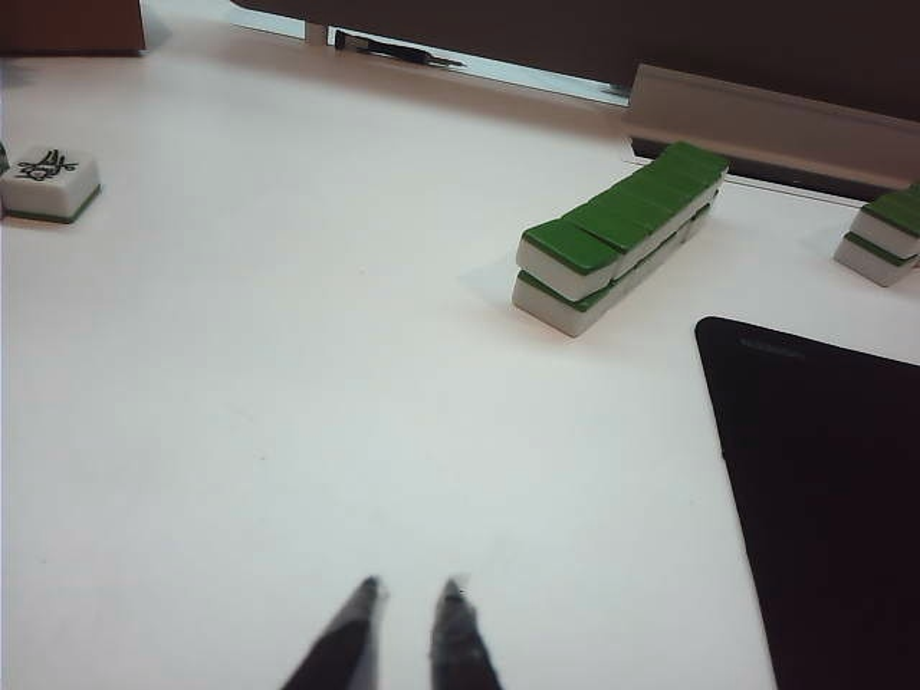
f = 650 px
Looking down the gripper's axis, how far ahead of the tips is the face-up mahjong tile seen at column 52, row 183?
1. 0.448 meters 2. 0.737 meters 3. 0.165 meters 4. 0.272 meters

4.

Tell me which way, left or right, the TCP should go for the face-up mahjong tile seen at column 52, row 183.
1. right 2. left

2.

